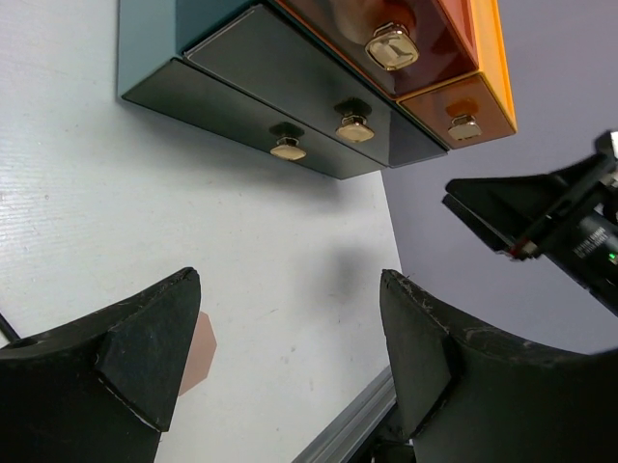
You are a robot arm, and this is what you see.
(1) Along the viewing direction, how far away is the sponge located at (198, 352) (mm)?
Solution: 292 millimeters from the camera.
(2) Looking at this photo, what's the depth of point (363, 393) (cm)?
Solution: About 52.0 centimeters.
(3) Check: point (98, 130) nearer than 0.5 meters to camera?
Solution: yes
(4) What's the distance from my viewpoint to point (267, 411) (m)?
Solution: Around 0.378 meters.
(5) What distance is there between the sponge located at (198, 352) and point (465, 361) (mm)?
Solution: Best guess: 257 millimeters.
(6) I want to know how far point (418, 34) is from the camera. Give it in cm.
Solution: Its depth is about 24.2 centimeters.
